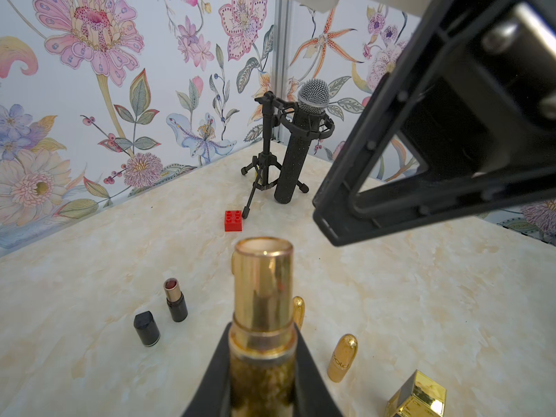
[request] am i right that the point at (45, 180) is further from camera than the point at (312, 350)
(yes/no)
[reply] yes
[request] farther from camera: the black cap than the point at (192, 158)? (yes/no)
[reply] no
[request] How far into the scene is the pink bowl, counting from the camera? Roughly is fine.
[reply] I don't see any pink bowl in this image.
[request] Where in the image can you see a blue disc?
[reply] I can't see the blue disc here.
[request] Find a red brick and give the pixel.
[reply] (234, 221)
[request] What's the 3D distance the point at (464, 262) to the point at (165, 381)? Roughly is fine.
[reply] Straight line: 48cm.
[request] How much distance separates the camera from the open dark-red lipstick? Roughly is fine.
[reply] 28cm.
